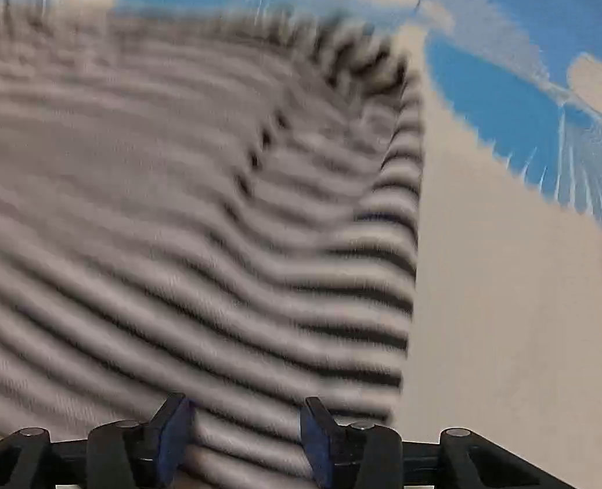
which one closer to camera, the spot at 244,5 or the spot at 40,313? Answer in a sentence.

Comparing how far the spot at 244,5 and the spot at 40,313 are from the camera, the nearer is the spot at 40,313.

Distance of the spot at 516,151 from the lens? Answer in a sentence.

The distance between the lens and the spot at 516,151 is 11.1 inches.

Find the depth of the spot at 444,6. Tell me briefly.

The spot at 444,6 sits 15.4 inches from the camera.

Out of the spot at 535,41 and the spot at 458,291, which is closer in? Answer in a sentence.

Of the spot at 535,41 and the spot at 458,291, the camera is closer to the spot at 458,291.

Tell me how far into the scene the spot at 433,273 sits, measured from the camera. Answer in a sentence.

The range from the camera to the spot at 433,273 is 8.7 inches.

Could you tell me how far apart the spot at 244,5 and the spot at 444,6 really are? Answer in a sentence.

The real-world distance between the spot at 244,5 and the spot at 444,6 is approximately 8.1 inches.

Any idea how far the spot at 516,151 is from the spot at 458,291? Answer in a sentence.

Measured point to point, the spot at 516,151 and the spot at 458,291 are 5.3 inches apart.

